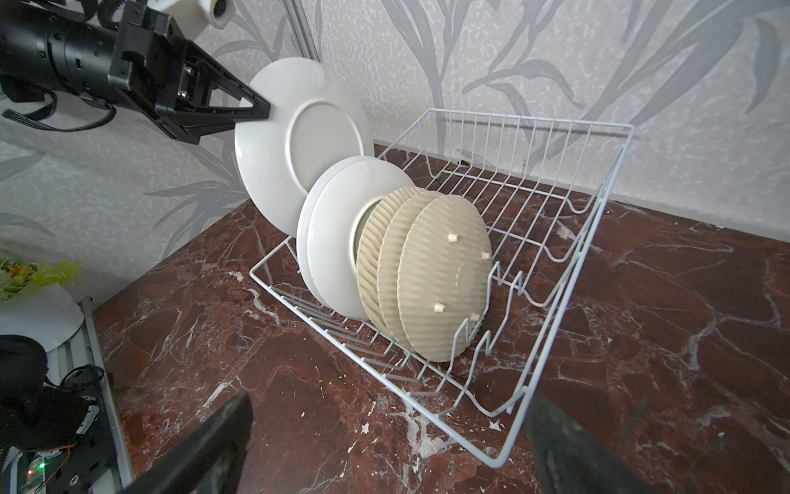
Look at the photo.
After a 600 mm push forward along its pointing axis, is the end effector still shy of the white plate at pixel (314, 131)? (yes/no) No
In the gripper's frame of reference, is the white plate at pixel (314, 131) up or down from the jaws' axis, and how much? 5.8 cm up
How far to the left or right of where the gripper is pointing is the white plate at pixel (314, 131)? 8.6 cm to the left
